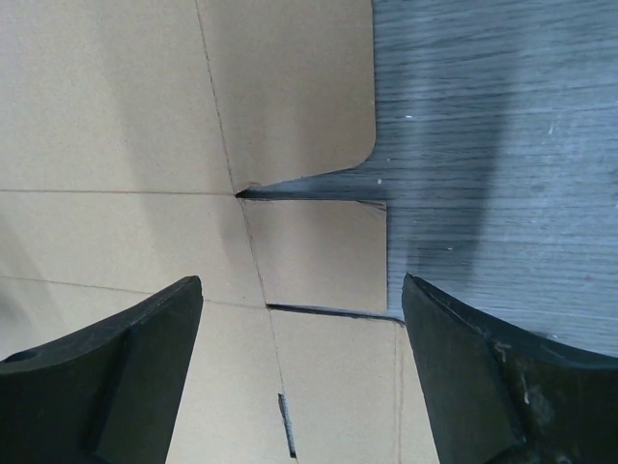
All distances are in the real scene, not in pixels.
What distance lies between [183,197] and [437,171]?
0.108m

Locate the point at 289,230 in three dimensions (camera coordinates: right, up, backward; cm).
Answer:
(-0.6, 0.3, -16.2)

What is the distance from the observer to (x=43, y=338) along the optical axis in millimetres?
266

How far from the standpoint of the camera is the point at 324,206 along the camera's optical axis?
0.498 ft

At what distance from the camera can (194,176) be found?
16.3 cm

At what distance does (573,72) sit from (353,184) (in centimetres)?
7.4

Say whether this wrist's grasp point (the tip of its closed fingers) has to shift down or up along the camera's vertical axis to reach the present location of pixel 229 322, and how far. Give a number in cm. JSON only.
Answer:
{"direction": "down", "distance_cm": 2.7}

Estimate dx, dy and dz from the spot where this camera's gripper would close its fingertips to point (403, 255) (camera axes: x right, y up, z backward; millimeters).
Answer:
(42, 10, -2)

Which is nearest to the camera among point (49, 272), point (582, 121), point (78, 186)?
point (582, 121)

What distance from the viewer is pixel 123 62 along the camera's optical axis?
0.487 feet

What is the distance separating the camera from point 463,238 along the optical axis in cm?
14.1

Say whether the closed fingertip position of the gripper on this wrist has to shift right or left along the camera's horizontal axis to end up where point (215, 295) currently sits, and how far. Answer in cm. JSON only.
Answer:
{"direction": "left", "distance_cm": 4.3}

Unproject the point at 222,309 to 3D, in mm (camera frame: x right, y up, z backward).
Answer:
(-42, -38, -197)

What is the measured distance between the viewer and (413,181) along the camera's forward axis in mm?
137

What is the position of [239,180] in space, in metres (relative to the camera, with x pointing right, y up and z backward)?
(-0.027, 0.023, -0.158)

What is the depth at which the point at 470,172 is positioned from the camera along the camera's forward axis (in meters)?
0.129

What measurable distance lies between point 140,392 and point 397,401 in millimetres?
138

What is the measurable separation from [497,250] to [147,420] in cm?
12.7

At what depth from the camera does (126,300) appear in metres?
0.218

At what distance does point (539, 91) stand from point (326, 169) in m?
0.072

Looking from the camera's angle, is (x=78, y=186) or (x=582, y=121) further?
(x=78, y=186)

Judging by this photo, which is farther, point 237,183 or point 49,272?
point 49,272

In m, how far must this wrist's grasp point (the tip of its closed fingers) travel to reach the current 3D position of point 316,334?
0.048

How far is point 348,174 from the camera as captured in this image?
5.63 inches

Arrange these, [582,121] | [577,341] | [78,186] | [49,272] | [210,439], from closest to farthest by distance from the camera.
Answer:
1. [582,121]
2. [577,341]
3. [78,186]
4. [49,272]
5. [210,439]

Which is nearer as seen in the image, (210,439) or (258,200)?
(258,200)

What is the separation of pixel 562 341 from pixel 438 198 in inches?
3.07
